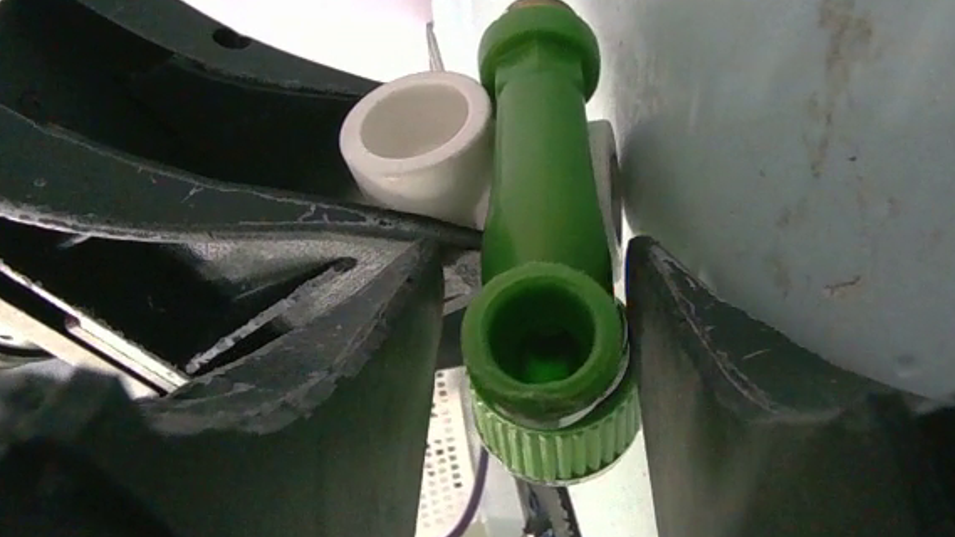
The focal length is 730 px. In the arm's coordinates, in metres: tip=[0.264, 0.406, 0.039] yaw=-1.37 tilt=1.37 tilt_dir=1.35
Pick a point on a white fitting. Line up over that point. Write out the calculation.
White fitting: at (413, 146)
Where the gripper would land: (530, 250)
Gap right in the image ≈ -0.026 m
Gap up in the image ≈ 0.014 m
Image right, in the arm's axes = (cos(yaw), sin(yaw)) = (cos(-1.37), sin(-1.37)) = (0.199, -0.980)
Image up, in the arm's axes = (-sin(yaw), cos(yaw)) = (0.980, 0.199)
Move = gap right * image right + gap up * image up = -0.026 * (0.199, -0.980) + 0.014 * (0.980, 0.199) = (0.009, 0.028) m
Target = tip + move = (0.264, 0.406) + (0.009, 0.028) = (0.273, 0.434) m
Length of the move = sqrt(0.009^2 + 0.028^2) = 0.029 m
Lined up to begin with (within 0.02 m)? 0.029 >= 0.02, so no
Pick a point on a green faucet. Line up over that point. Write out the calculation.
Green faucet: at (542, 165)
Where the gripper would land: (530, 250)
Gap right in the image ≈ 0.008 m
Gap up in the image ≈ 0.024 m
Image right, in the arm's axes = (cos(yaw), sin(yaw)) = (cos(-1.37), sin(-1.37)) = (0.199, -0.980)
Image up, in the arm's axes = (-sin(yaw), cos(yaw)) = (0.980, 0.199)
Move = gap right * image right + gap up * image up = 0.008 * (0.199, -0.980) + 0.024 * (0.980, 0.199) = (0.025, -0.003) m
Target = tip + move = (0.264, 0.406) + (0.025, -0.003) = (0.289, 0.403) m
Length of the move = sqrt(0.025^2 + (-0.003)^2) = 0.025 m
Lined up to begin with (within 0.02 m)? 0.025 >= 0.02, so no
